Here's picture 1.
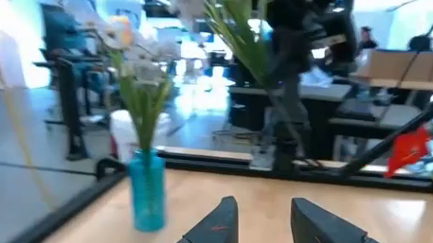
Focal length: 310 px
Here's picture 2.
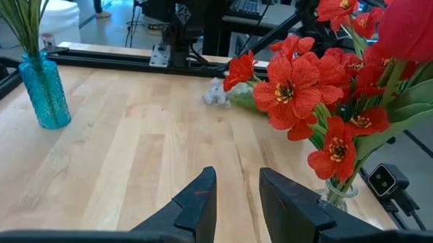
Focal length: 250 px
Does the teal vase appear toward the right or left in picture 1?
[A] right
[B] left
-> B
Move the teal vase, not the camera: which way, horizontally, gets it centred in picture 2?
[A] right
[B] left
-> A
